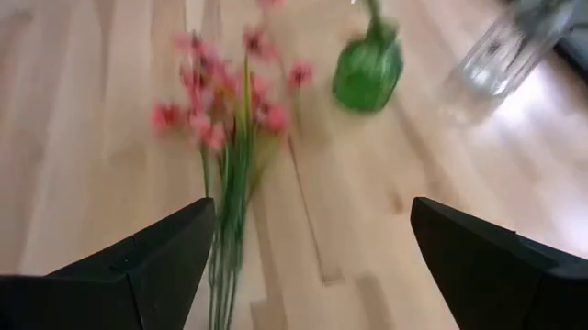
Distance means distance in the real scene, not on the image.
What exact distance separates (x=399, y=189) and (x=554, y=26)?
0.649 feet

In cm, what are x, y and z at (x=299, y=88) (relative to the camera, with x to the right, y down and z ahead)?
(0.8, -8.3, 33.6)

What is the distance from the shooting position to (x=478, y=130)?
1.052 ft

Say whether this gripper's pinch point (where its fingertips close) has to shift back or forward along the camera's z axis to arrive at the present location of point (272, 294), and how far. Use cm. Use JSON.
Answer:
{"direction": "forward", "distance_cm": 12.1}

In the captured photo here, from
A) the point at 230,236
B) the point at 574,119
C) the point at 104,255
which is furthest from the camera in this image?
the point at 574,119

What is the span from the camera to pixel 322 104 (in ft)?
1.069

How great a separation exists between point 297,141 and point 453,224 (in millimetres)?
224

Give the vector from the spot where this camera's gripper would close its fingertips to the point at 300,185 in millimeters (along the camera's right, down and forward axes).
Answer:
(-2, 3, 168)

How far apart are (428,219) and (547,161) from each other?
1.000ft

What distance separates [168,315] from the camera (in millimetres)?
75

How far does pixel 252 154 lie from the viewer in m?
0.279

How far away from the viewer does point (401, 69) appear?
290mm

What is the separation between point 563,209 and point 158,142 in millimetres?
392

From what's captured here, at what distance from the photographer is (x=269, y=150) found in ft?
0.948

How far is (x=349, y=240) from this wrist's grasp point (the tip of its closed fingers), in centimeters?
15.8

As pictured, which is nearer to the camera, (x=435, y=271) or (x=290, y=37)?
(x=435, y=271)

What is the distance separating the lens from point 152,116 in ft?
1.001

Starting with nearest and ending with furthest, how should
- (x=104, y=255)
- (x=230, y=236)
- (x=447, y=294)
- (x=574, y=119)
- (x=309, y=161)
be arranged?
(x=104, y=255) → (x=447, y=294) → (x=230, y=236) → (x=309, y=161) → (x=574, y=119)

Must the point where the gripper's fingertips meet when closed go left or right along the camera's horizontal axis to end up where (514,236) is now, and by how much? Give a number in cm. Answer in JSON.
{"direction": "right", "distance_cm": 4.5}

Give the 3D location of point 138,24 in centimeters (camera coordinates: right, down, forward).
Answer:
(-19.3, -17.4, 37.4)

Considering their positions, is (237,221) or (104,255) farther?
(237,221)

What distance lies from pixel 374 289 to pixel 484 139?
0.203m

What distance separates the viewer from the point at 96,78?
327 mm

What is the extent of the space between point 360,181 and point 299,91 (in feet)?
0.403

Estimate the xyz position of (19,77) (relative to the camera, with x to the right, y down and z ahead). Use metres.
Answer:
(-0.295, -0.092, 0.322)

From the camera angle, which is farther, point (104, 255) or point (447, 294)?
point (447, 294)

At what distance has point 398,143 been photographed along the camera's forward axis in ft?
1.006
